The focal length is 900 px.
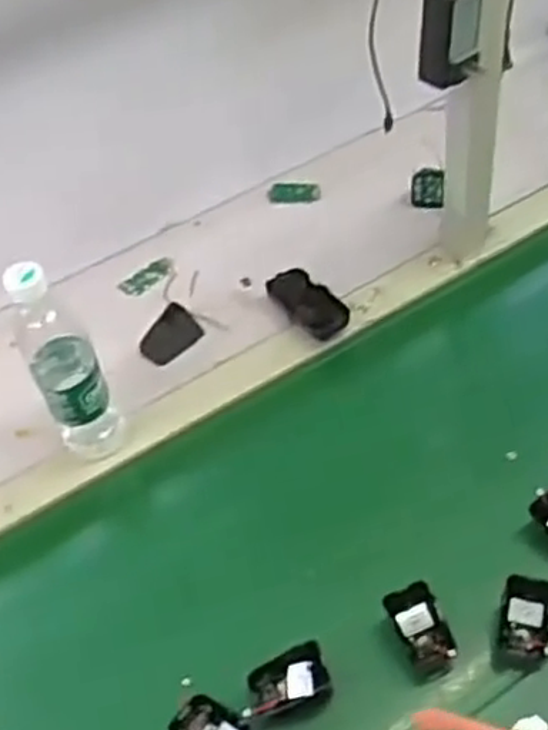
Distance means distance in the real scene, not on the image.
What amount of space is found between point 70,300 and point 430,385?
450mm

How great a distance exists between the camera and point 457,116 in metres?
0.949

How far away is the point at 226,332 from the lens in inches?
40.34

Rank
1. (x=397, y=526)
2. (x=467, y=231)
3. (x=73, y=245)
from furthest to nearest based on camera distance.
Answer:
(x=73, y=245), (x=467, y=231), (x=397, y=526)

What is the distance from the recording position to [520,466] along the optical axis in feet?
2.844

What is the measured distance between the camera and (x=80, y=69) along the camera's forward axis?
41.78 inches

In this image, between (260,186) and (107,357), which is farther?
(260,186)

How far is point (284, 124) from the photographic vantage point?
44.39 inches

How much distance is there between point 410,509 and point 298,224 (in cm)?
40.5

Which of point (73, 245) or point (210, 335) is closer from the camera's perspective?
point (210, 335)

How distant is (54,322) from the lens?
82.0 cm

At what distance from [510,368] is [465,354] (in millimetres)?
50

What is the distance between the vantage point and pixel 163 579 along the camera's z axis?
98.5 centimetres

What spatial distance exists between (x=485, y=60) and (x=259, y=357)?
1.225ft

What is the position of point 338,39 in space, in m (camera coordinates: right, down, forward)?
(0.074, -0.365, 1.042)

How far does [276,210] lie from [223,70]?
0.178 m

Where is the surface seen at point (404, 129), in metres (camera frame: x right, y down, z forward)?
(0.174, -0.313, 1.220)

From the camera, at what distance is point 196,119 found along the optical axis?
111.7 centimetres

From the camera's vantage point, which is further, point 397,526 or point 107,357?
point 107,357

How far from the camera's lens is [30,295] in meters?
0.778

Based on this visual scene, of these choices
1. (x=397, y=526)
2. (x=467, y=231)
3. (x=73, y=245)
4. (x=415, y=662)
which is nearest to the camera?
(x=415, y=662)

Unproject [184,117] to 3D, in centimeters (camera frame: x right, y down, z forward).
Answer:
(-10.6, -29.5, 111.5)

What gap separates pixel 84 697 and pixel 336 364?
451mm
